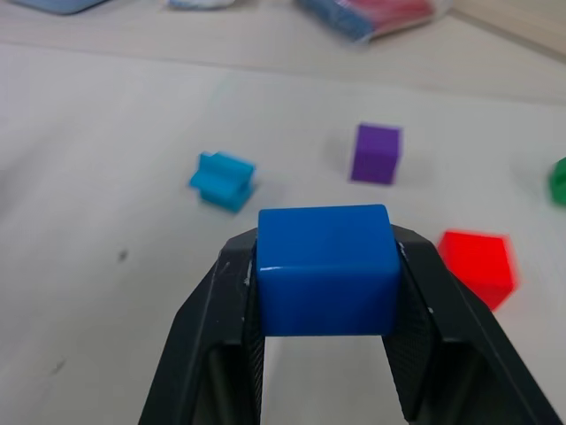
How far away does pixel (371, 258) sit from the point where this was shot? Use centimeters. 7.1
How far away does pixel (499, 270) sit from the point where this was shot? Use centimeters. 15.6
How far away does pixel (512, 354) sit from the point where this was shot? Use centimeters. 5.9
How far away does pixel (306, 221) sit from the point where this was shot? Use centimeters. 8.1
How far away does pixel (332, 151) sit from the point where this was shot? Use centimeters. 26.0
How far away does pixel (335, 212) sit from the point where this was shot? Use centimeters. 8.2
